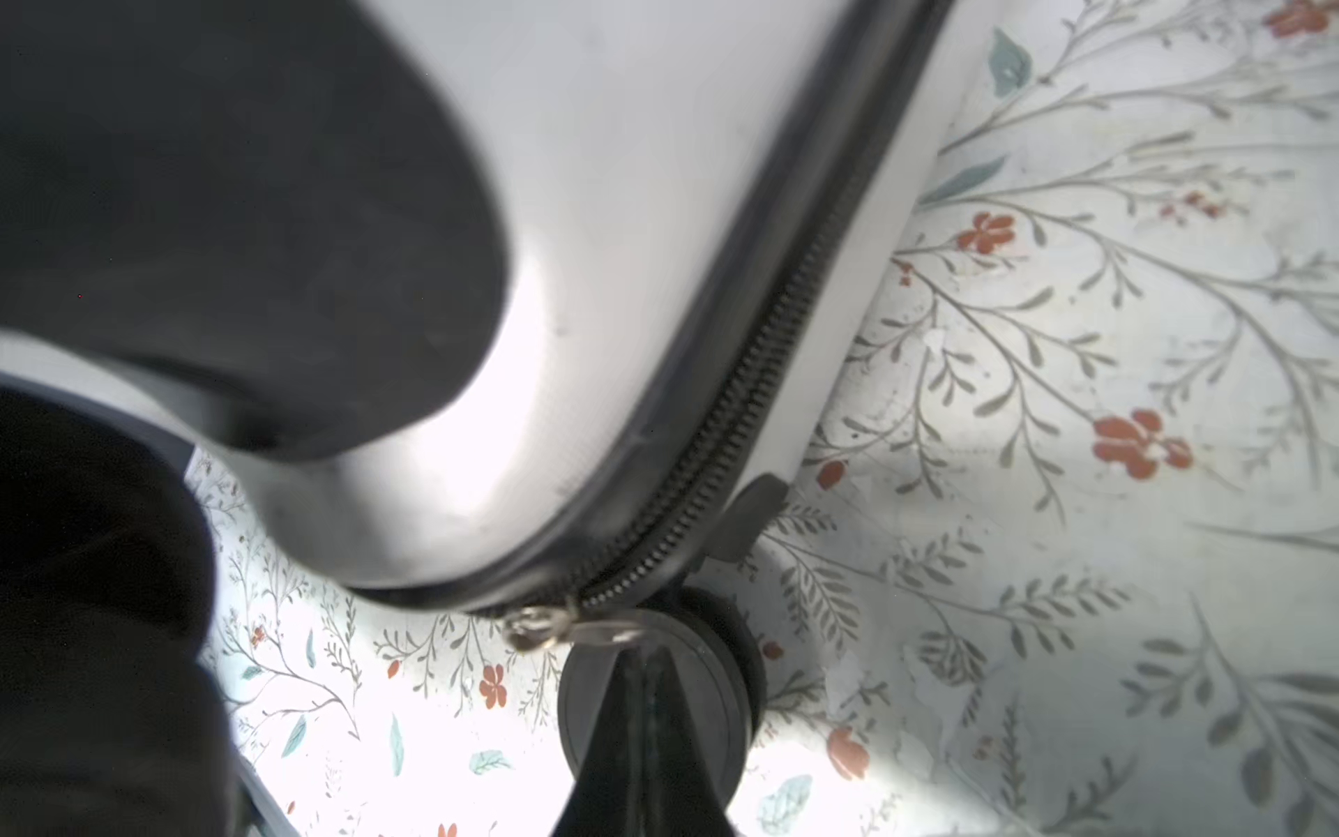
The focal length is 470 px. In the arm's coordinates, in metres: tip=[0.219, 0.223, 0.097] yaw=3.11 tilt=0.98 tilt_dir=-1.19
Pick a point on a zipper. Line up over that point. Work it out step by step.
Zipper: at (754, 384)
Going straight down, the gripper lands at: (718, 661)
Gap right in the image ≈ 0.036 m
Gap up in the image ≈ 0.043 m
Image right, in the arm's axes = (cos(yaw), sin(yaw)) = (cos(3.11), sin(3.11)) = (-1.000, 0.032)
Image up, in the arm's axes = (-sin(yaw), cos(yaw)) = (-0.032, -1.000)
Move = gap right * image right + gap up * image up = 0.036 * (-1.000, 0.032) + 0.043 * (-0.032, -1.000) = (-0.037, -0.042) m
Goal = tip + move = (0.219, 0.223) + (-0.037, -0.042) = (0.182, 0.181) m
Length of the move = sqrt((-0.037)^2 + (-0.042)^2) = 0.056 m
Lined up to begin with (within 0.02 m)? 0.056 >= 0.02, so no
